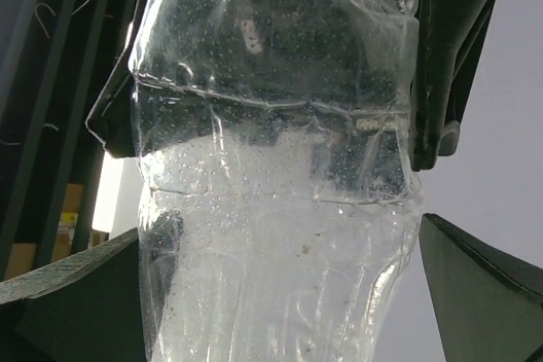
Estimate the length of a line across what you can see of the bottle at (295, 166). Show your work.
True size ≈ 6.1 cm
Opposite edges: (141, 168), (407, 166)
Size in the image = sqrt((407 - 141)^2 + (168 - 166)^2) = 266 px
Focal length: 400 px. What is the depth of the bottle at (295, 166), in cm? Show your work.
Distance = focal length * true size / size in the image = 400 * 6.1 / 266 = 9.2 cm
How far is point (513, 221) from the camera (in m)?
0.61
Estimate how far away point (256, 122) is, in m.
0.09
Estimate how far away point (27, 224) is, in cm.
234.7
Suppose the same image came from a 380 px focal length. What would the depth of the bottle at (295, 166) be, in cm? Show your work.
Distance = focal length * true size / size in the image = 380 * 6.1 / 266 = 8.7 cm
